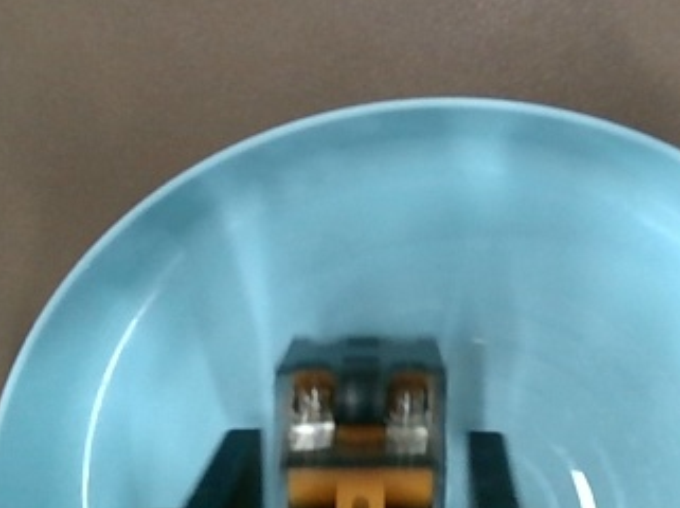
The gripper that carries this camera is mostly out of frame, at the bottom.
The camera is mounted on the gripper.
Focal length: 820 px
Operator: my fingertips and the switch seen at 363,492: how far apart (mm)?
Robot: It's 41 mm.
